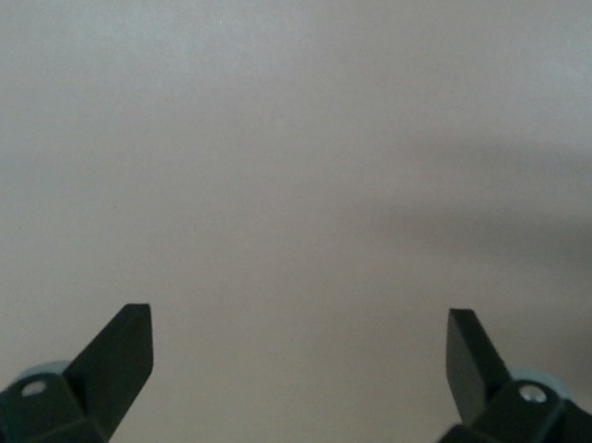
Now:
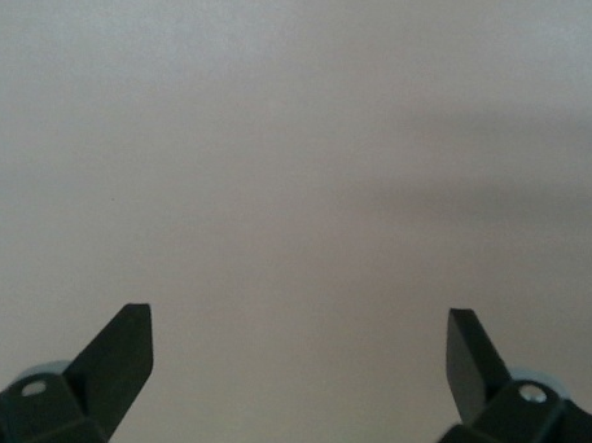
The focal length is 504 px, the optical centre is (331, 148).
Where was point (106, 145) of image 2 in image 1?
[113, 154]
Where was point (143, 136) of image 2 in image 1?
[149, 147]
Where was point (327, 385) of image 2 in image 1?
[315, 409]
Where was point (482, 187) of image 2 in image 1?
[483, 220]
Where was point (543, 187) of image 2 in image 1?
[544, 224]
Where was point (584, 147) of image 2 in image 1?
[587, 186]
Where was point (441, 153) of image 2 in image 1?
[443, 183]
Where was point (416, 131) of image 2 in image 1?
[420, 160]
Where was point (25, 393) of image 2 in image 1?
on the gripper
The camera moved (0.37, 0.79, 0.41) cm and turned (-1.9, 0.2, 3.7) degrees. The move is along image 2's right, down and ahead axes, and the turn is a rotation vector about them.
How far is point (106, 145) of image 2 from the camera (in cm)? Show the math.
Same point in image 1: (113, 154)
Lens distortion: small
Without the rotation = (113, 154) rotated by (1.9, -0.2, -3.7) degrees = (111, 151)
Shift in y = 151 − 145 = 6 px, too small to triangulate
Estimated depth ≈ 59.1 cm
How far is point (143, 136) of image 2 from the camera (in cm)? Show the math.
Same point in image 1: (149, 147)
Lens distortion: small
Without the rotation = (149, 147) rotated by (1.9, -0.2, -3.7) degrees = (147, 142)
Shift in y = 142 − 136 = 6 px, too small to triangulate
Estimated depth ≈ 58.9 cm
